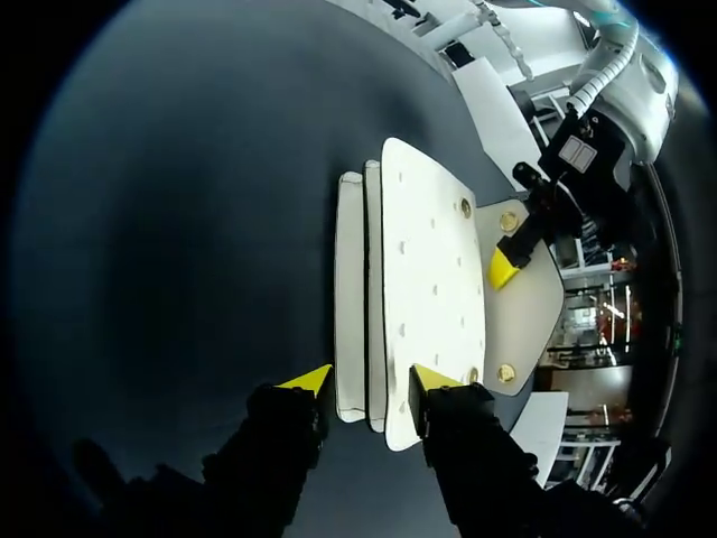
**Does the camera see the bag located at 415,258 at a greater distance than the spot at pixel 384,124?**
no

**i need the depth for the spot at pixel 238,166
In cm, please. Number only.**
12.5

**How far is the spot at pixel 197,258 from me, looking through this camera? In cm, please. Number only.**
10.6

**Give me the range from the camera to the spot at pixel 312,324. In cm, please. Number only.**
15.0

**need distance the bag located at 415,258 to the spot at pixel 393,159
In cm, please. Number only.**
6.6

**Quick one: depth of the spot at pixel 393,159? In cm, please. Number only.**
13.9

